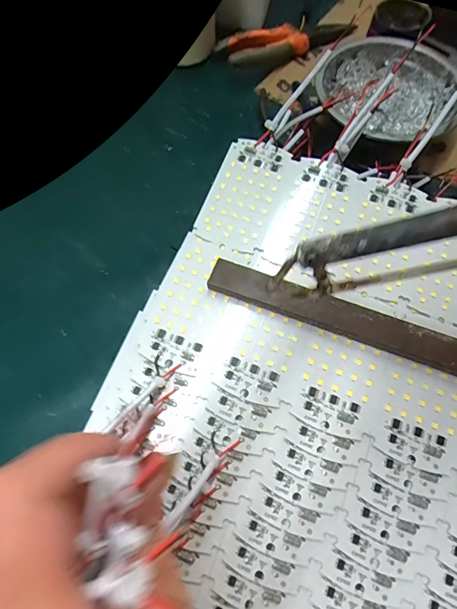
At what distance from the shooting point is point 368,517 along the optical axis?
215 millimetres

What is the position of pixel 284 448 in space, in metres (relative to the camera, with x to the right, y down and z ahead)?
(0.033, 0.084, 0.226)

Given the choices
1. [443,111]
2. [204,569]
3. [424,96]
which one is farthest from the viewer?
[424,96]

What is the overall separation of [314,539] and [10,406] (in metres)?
0.20

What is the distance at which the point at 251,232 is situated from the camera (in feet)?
0.89

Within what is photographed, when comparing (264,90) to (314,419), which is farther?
(264,90)

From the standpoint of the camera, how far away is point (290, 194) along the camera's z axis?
0.914 ft

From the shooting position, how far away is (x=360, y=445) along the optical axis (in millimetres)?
223

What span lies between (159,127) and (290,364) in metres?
0.26

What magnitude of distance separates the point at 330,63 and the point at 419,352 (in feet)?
0.90

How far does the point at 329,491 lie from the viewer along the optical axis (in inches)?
8.62

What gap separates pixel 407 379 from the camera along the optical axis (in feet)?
0.77

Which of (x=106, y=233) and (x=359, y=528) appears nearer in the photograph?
(x=359, y=528)

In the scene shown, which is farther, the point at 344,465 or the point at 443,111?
the point at 443,111

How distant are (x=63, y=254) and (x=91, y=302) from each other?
1.97 inches

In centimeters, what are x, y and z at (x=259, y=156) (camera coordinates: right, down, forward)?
(2.3, -11.1, 28.9)

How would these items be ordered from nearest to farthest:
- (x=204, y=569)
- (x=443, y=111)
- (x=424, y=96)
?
(x=204, y=569), (x=443, y=111), (x=424, y=96)

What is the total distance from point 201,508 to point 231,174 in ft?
0.73

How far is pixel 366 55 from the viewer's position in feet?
1.17

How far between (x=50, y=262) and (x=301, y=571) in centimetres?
26.7

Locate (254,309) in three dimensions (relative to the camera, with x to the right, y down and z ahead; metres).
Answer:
(0.017, 0.003, 0.251)

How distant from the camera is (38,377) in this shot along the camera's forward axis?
264 mm

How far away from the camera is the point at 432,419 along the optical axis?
0.738 feet
